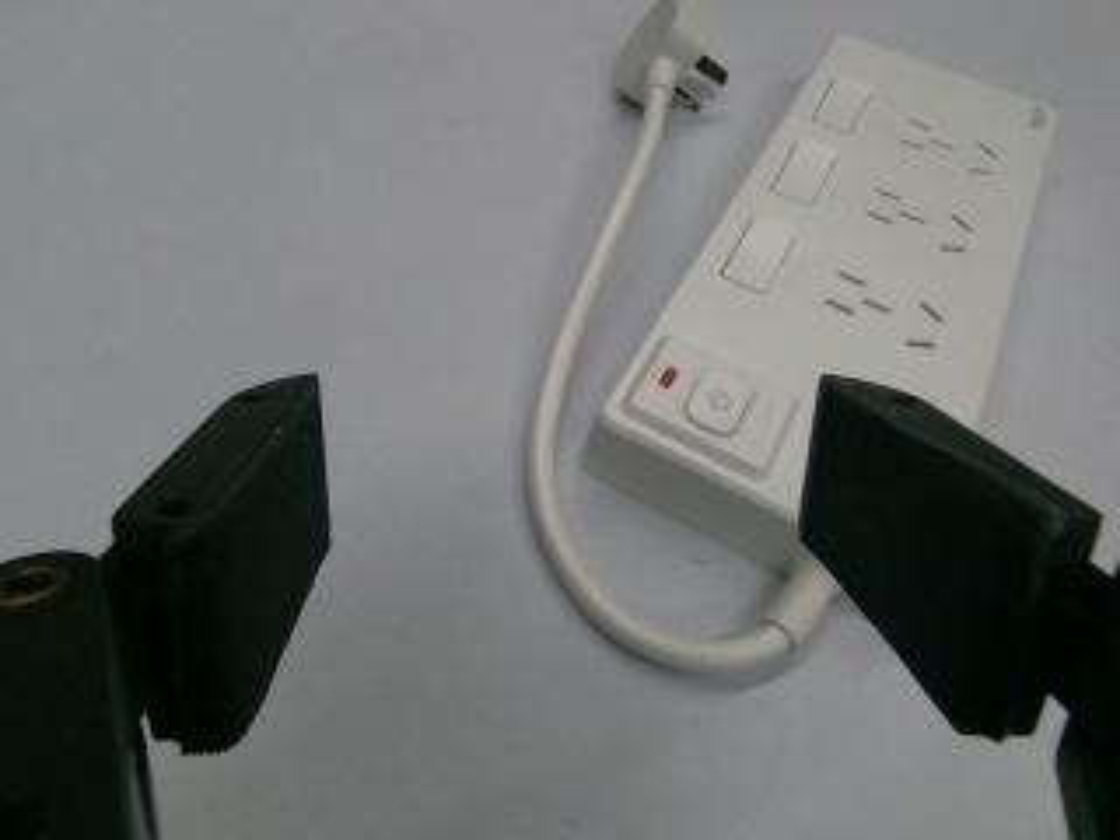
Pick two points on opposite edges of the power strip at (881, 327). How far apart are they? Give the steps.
Actual size ≈ 8.5 cm
Edges: (719, 227), (984, 391)
Size in the image = √((984 - 719)² + (391 - 227)²) = 312 px
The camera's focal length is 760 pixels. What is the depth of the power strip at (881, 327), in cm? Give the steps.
Depth = focal length · actual size / size in the image = 760 · 8.5 / 312 = 20.7 cm
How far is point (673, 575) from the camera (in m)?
0.191
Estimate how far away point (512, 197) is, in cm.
26.4
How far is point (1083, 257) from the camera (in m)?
0.268
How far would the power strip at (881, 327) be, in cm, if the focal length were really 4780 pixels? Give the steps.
Depth = focal length · actual size / size in the image = 4780 · 8.5 / 312 = 130.2 cm
